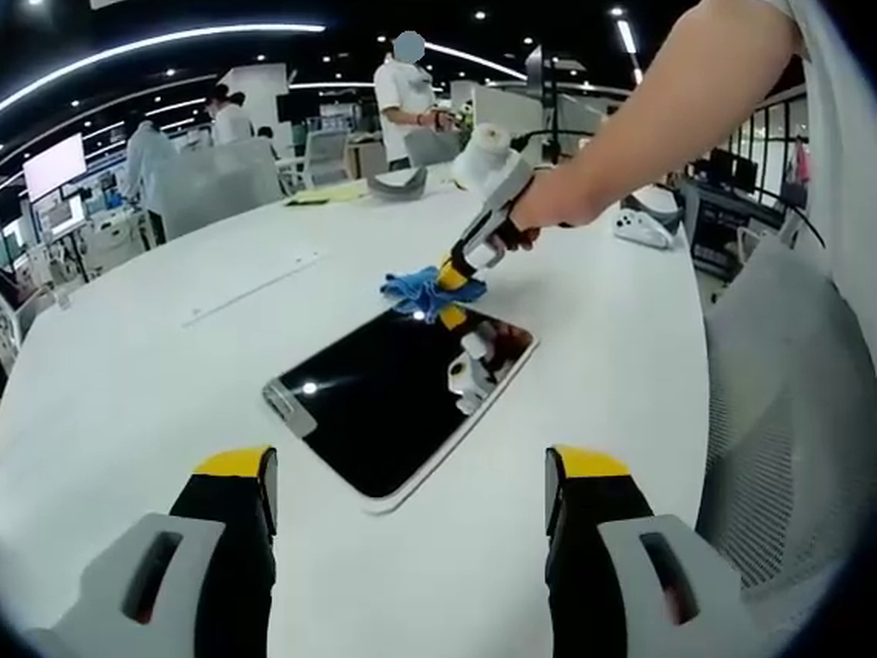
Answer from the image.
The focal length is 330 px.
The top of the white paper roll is 20.1 centimeters above the work surface.
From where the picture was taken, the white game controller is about 55.1 centimeters away.
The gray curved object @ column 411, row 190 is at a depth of 86.0 centimeters.
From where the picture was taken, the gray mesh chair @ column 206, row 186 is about 94.2 centimeters away.
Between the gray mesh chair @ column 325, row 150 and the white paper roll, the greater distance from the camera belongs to the gray mesh chair.
